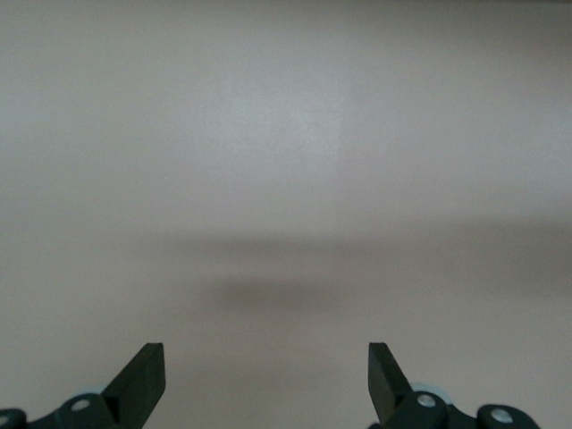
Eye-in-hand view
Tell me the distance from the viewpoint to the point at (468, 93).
0.541 m
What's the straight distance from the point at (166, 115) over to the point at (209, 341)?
0.377 m
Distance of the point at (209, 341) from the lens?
0.588 m
